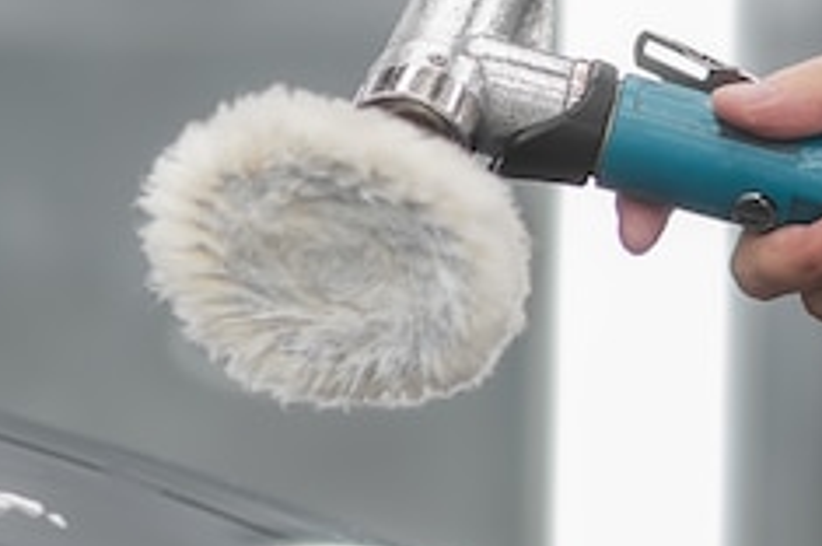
[request] To pick up the white wool polishing pad near (x=334, y=250), how wide is it across?
a: 0.12 m
b: 0.46 m
c: 0.24 m
[reply] a
[request] What's the z-distance of the white wool polishing pad near (x=334, y=250) from the camera?
a: 0.46 m
b: 1.40 m
c: 0.80 m
d: 0.26 m
[reply] b
